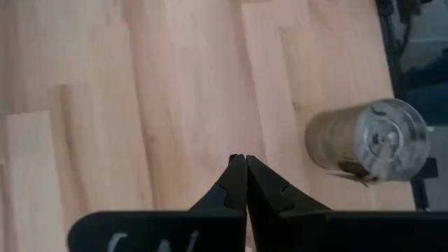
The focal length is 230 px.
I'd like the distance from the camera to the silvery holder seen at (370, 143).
20.7 centimetres from the camera.

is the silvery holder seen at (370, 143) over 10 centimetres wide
no

